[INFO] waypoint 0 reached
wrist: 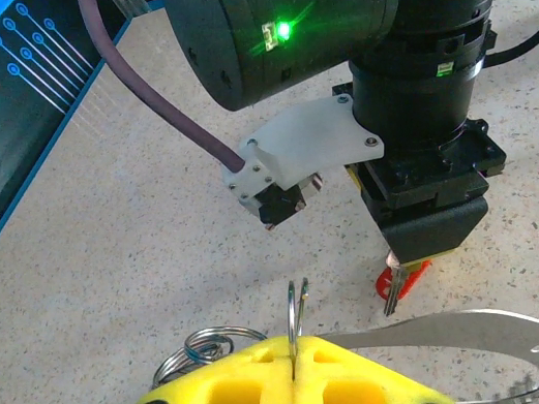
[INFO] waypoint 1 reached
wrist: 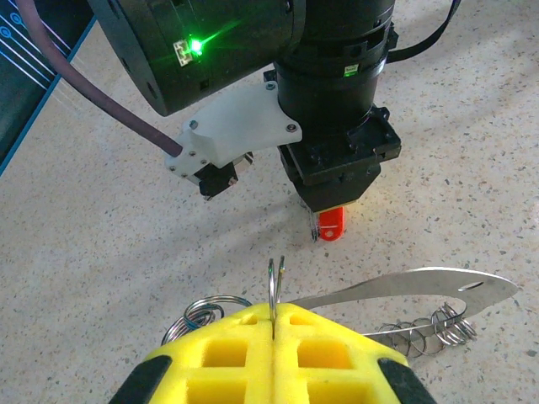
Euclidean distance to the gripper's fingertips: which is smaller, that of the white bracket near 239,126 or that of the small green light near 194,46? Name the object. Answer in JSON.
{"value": "small green light"}
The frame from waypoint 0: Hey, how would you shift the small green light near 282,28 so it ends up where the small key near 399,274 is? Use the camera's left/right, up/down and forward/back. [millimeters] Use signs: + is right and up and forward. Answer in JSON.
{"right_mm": 72, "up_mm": -90, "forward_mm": 143}
